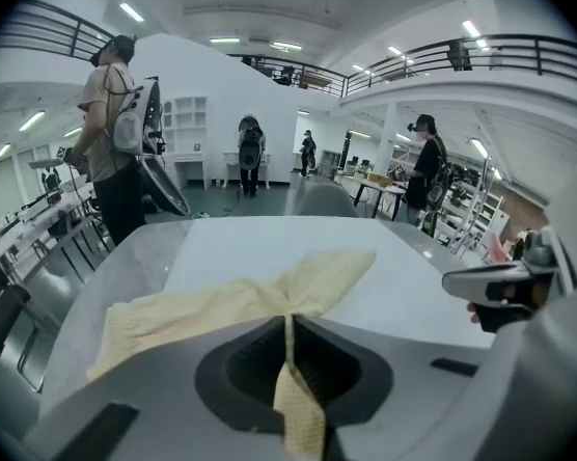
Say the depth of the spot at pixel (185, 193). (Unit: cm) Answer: I'd estimate 279.0cm.
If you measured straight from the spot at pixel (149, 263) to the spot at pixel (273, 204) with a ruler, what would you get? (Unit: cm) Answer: Around 254.4cm, point to point.
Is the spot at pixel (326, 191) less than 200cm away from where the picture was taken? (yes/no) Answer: Yes
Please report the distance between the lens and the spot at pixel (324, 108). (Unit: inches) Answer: Approximately 173.0in.
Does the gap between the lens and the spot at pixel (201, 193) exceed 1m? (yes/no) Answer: Yes
